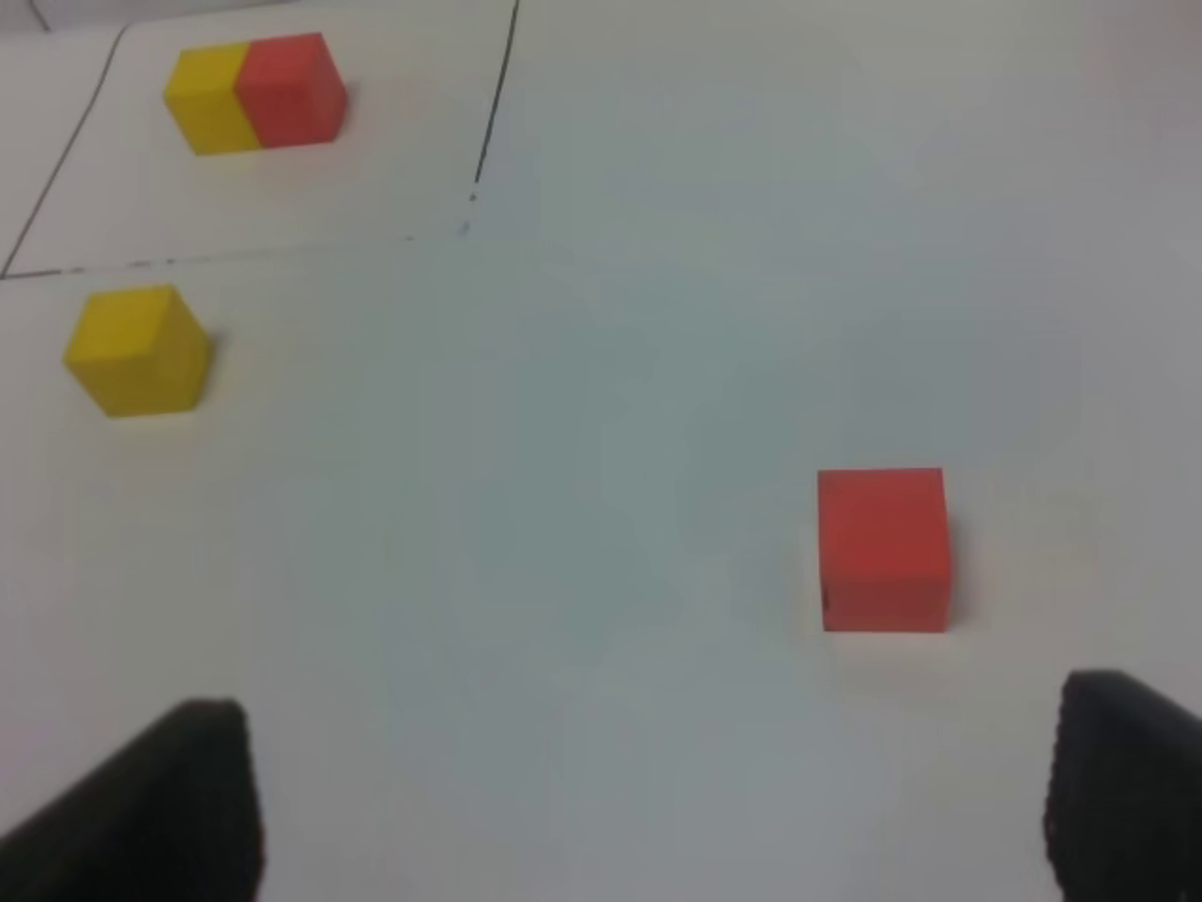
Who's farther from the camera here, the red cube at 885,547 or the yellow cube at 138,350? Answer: the yellow cube
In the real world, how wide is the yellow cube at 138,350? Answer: 6.0 centimeters
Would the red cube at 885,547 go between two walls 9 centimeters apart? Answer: yes
